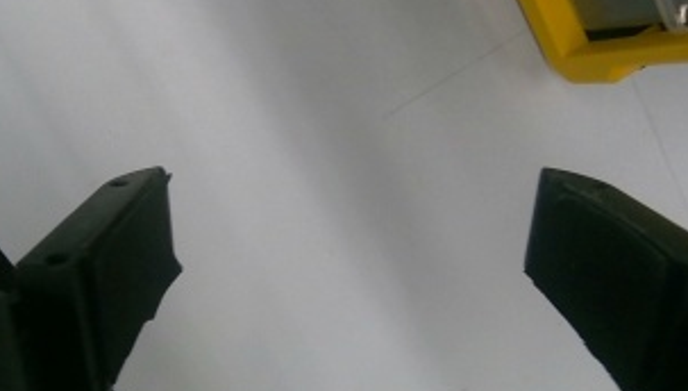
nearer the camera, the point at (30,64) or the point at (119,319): point at (119,319)
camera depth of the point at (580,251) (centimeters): 9
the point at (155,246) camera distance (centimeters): 9
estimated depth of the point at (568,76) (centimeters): 26
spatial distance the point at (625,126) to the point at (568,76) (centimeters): 7
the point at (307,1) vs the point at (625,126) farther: point at (625,126)
